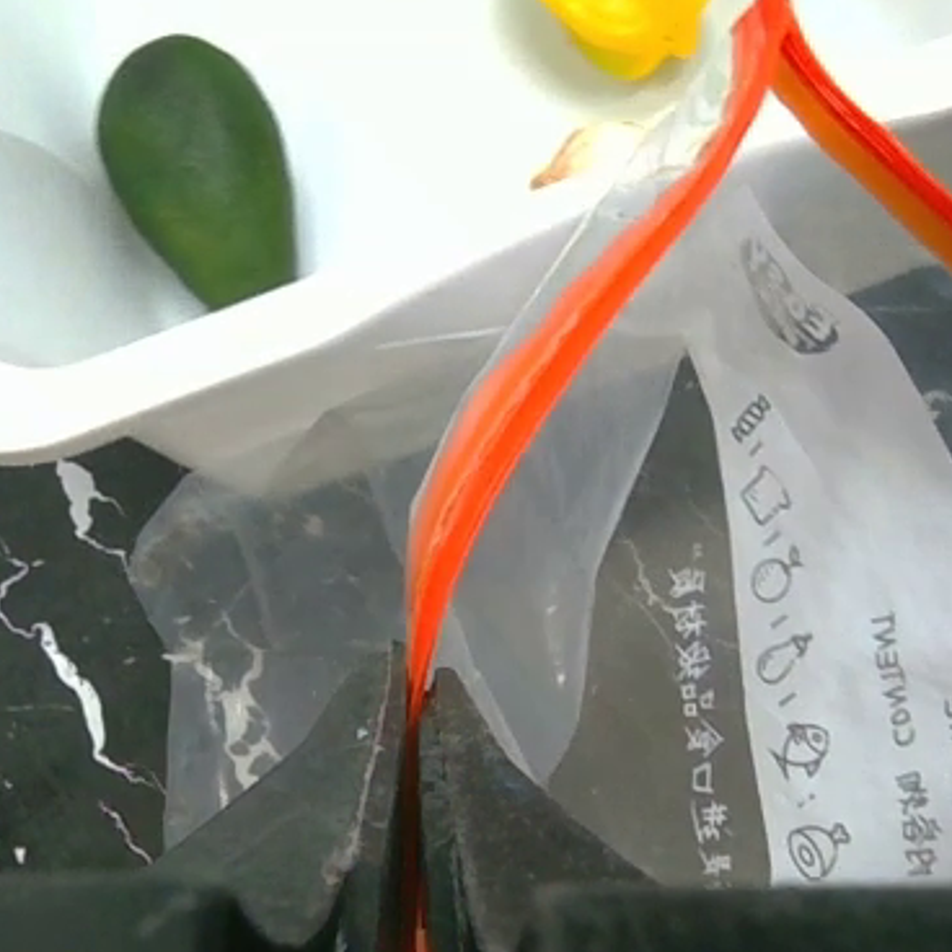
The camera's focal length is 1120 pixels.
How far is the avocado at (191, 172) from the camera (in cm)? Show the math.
Actual size: about 5.5 cm
Opposite edges: (120, 201), (281, 137)
Apparent size = sqrt((281 - 120)^2 + (201 - 137)^2) = 173 px
Depth = focal length * actual size / apparent size = 1120 * 5.5 / 173 = 35.6 cm
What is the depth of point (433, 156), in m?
0.384
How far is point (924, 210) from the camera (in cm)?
14.4
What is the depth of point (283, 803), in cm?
9.5
